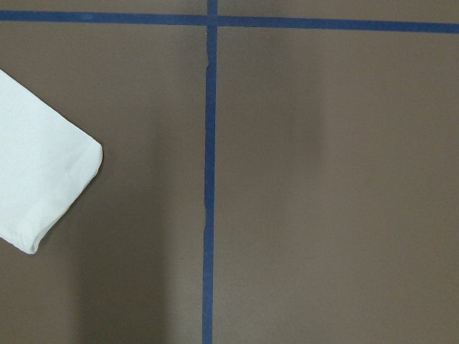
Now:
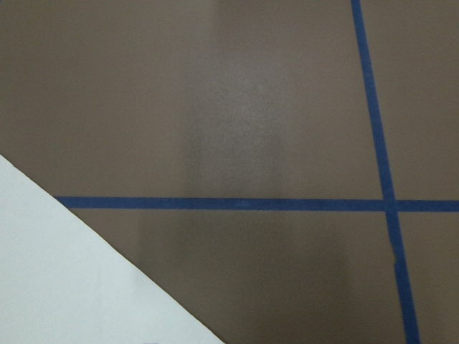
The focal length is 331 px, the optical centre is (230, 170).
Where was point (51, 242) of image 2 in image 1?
out of view
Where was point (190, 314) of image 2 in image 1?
[44, 103]
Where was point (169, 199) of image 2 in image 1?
[23, 12]
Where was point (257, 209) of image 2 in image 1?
[99, 22]
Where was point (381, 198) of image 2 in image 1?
[205, 13]
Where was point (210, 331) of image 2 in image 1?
[60, 115]
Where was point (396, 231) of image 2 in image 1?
[213, 42]
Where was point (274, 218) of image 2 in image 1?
[113, 30]
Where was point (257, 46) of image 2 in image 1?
out of view
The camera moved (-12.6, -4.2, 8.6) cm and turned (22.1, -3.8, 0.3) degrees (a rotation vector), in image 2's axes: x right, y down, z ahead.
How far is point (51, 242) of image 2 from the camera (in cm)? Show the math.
In image 1: out of view, so can't triangulate
Depth by eye ≈ 26.4 cm
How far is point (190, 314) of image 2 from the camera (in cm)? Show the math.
In image 1: (44, 103)
Lens distortion: small
Without the rotation = (44, 103) rotated by (-22.1, 3.8, -0.3) degrees = (72, 233)
Shift in x = 72 - 190 = -118 px
Pixels from centre = 72 - 230 = -158 px
Depth = (focal length × move right - pixels from centre × move ahead) / shift = (331 × (-12.6) - (-158) × 8.6) / (-118) = (-4170.6 - (-1358.8)) / (-118) = -2811.8 / (-118) = 23.8 cm
